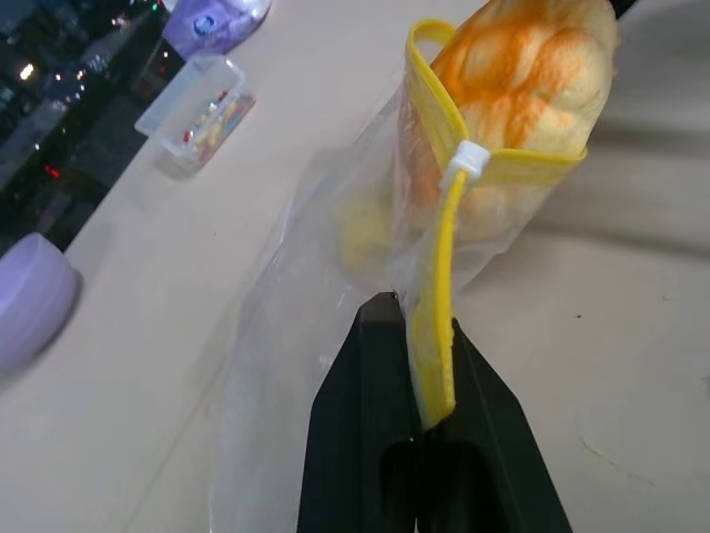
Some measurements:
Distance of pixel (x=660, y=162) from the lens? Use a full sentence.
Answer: Along the camera's viewing axis, pixel (x=660, y=162) is 163 mm out.
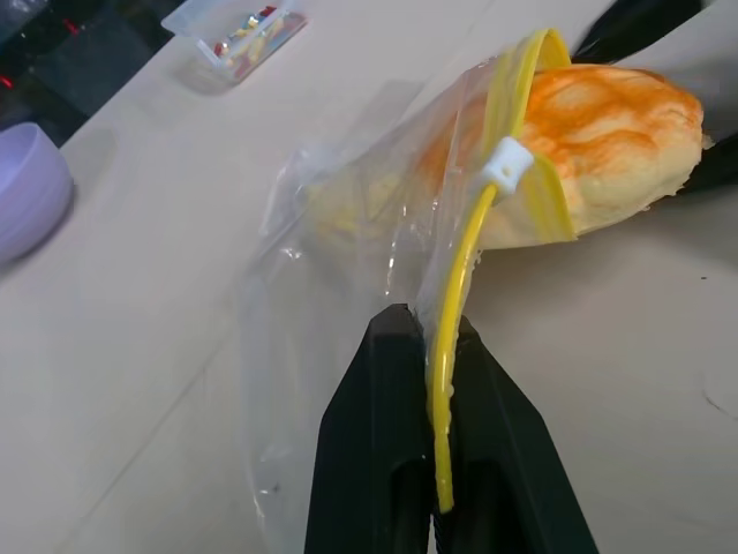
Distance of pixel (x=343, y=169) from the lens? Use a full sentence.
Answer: Along the camera's viewing axis, pixel (x=343, y=169) is 240 mm out.
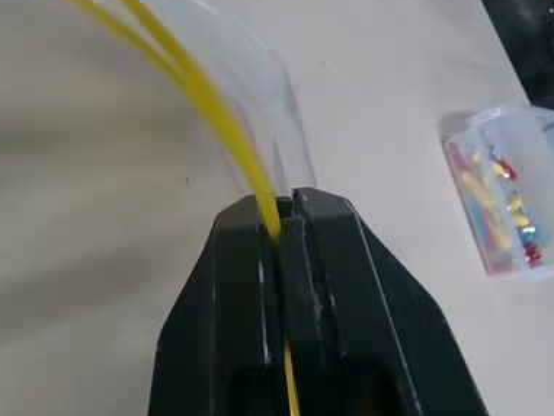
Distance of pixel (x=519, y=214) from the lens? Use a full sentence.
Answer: Along the camera's viewing axis, pixel (x=519, y=214) is 383 mm out.
